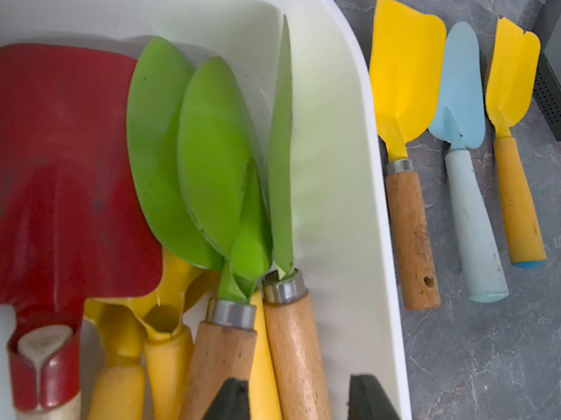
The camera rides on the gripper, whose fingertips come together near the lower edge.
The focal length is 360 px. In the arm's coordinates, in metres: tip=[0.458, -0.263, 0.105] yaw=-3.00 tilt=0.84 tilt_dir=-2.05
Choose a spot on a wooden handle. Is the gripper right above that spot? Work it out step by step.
Wooden handle: at (416, 271)
Where the gripper would land: (236, 367)
Error right in the picture ≈ 0.122 m
Error up in the picture ≈ 0.029 m
Picture right, in the arm's axes = (cos(yaw), sin(yaw)) = (cos(-3.00), sin(-3.00)) = (-0.990, -0.141)
Picture up, in the arm's axes = (-sin(yaw), cos(yaw)) = (0.141, -0.990)
Move = error right · picture right + error up · picture up = 0.122 · (-0.990, -0.141) + 0.029 · (0.141, -0.990) = (-0.117, -0.046) m
Goal = tip + move = (0.458, -0.263) + (-0.117, -0.046) = (0.341, -0.309) m
Distance to move = √((-0.117)² + (-0.046)²) = 0.126 m
Lined up (within 0.02 m)? 0.126 ≥ 0.02, so no
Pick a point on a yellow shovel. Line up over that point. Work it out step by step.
Yellow shovel: at (409, 35)
Where the gripper would land: (236, 367)
Error right in the picture ≈ 0.130 m
Error up in the picture ≈ 0.175 m
Picture right, in the arm's axes = (cos(yaw), sin(yaw)) = (cos(-3.00), sin(-3.00)) = (-0.990, -0.141)
Picture up, in the arm's axes = (-sin(yaw), cos(yaw)) = (0.141, -0.990)
Move = error right · picture right + error up · picture up = 0.130 · (-0.990, -0.141) + 0.175 · (0.141, -0.990) = (-0.104, -0.192) m
Goal = tip + move = (0.458, -0.263) + (-0.104, -0.192) = (0.354, -0.455) m
Distance to move = √((-0.104)² + (-0.192)²) = 0.218 m
Lined up before moving (within 0.02 m)? 0.218 ≥ 0.02, so no
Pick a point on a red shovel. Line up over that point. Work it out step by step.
Red shovel: at (42, 237)
Where the gripper would land: (236, 367)
Error right in the picture ≈ -0.061 m
Error up in the picture ≈ 0.042 m
Picture right, in the arm's axes = (cos(yaw), sin(yaw)) = (cos(-3.00), sin(-3.00)) = (-0.990, -0.141)
Picture up, in the arm's axes = (-sin(yaw), cos(yaw)) = (0.141, -0.990)
Move = error right · picture right + error up · picture up = -0.061 · (-0.990, -0.141) + 0.042 · (0.141, -0.990) = (0.066, -0.033) m
Goal = tip + move = (0.458, -0.263) + (0.066, -0.033) = (0.524, -0.296) m
Distance to move = √(0.066² + (-0.033)²) = 0.074 m
Lined up before moving (within 0.02 m)? 0.074 ≥ 0.02, so no
